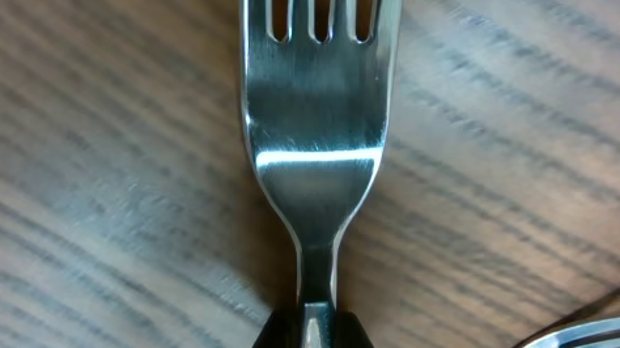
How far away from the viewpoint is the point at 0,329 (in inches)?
3.69

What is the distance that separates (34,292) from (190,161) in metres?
0.05

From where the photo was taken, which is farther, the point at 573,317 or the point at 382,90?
the point at 573,317

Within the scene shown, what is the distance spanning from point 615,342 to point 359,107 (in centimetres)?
9.0

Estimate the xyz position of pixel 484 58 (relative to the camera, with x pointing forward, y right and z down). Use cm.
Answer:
(7.6, 3.2, -2.1)

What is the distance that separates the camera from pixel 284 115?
75 millimetres

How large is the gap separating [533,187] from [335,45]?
5.0 centimetres

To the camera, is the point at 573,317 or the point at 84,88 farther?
the point at 573,317

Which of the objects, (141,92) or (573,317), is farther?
(573,317)

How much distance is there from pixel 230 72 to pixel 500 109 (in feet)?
0.17

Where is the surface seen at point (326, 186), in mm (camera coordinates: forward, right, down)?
(79, 3, 2)

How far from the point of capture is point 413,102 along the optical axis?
79mm

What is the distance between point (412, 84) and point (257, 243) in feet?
0.14

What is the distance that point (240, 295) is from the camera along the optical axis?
9.3 cm

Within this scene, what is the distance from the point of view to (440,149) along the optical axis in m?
0.08

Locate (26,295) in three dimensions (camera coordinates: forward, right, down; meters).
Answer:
(0.091, -0.060, 0.026)

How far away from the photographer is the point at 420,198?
0.09 m

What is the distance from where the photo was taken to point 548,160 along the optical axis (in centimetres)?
8.4

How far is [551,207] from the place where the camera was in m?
0.09

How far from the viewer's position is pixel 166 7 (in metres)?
0.07
